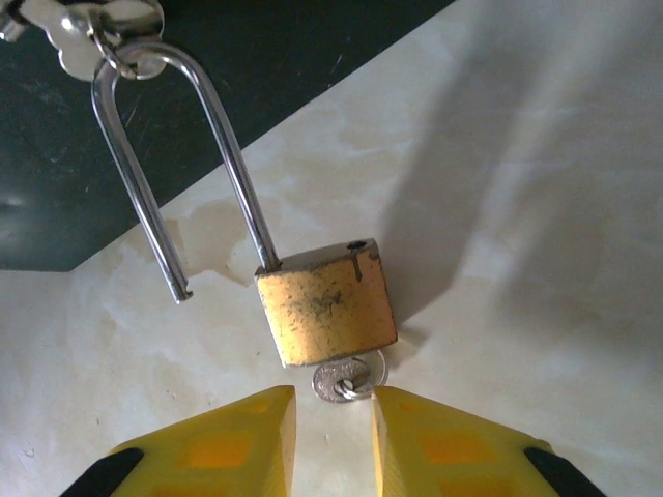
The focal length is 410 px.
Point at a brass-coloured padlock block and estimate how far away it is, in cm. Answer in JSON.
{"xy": [325, 299], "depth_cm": 9.4}
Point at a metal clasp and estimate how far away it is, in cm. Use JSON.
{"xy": [137, 51], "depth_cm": 7.8}
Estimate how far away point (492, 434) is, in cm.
6.9
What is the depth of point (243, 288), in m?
0.13
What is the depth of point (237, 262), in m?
0.13
